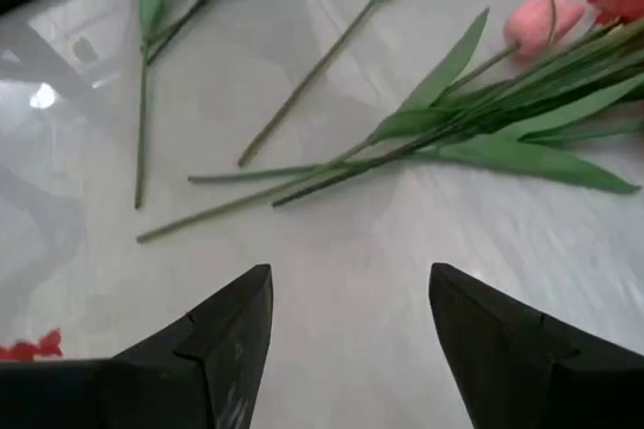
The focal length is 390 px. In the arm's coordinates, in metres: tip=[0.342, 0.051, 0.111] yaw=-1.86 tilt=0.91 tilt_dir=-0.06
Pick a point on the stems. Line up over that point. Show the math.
Stems: pixel (340, 167)
Spot straight below the gripper: (395, 354)
Offset right in the image ≈ -0.025 m
Offset up in the image ≈ 0.121 m
Image right, in the arm's axes = (cos(yaw), sin(yaw)) = (cos(-1.86), sin(-1.86)) = (-0.285, -0.958)
Image up, in the arm's axes = (-sin(yaw), cos(yaw)) = (0.958, -0.285)
Move = offset right × image right + offset up × image up = -0.025 × (-0.285, -0.958) + 0.121 × (0.958, -0.285) = (0.123, -0.011) m
Target = tip + move = (0.342, 0.051) + (0.123, -0.011) = (0.465, 0.040) m
Length of the move = √(0.123² + (-0.011)²) = 0.123 m
Lined up before moving (within 0.02 m)? 0.123 ≥ 0.02, so no
